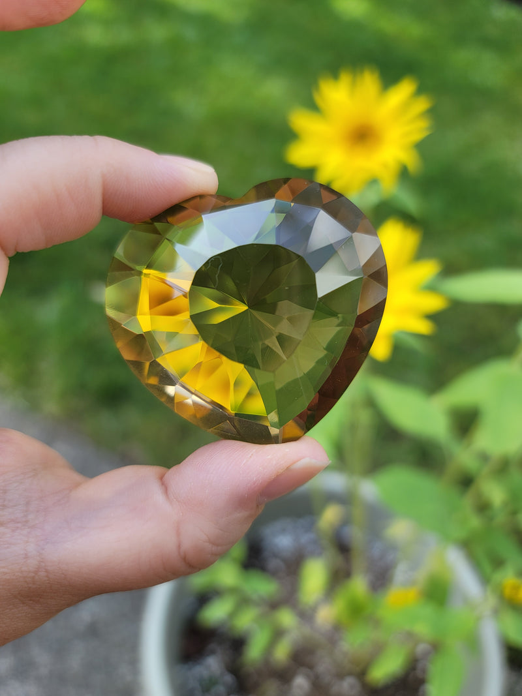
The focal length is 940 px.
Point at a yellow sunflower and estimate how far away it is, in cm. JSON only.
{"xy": [360, 130], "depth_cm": 62.2}
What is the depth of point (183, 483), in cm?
38.6
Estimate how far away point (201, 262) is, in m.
0.375
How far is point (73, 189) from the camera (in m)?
0.420
